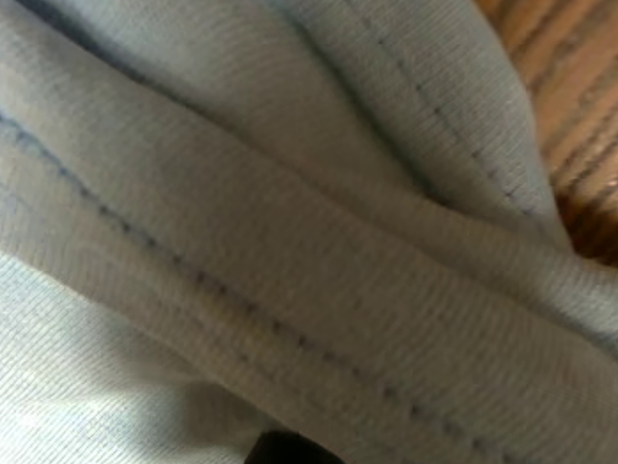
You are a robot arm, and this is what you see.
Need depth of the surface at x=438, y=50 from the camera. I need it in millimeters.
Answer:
63 millimeters
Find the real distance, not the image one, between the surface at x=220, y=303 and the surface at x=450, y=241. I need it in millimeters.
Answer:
29 millimeters
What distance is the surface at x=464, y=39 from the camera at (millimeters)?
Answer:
63 millimeters
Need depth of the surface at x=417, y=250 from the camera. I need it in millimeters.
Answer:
70 millimeters
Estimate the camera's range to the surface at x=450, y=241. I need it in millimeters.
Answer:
70 millimeters
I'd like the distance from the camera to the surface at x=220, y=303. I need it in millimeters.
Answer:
72 millimeters
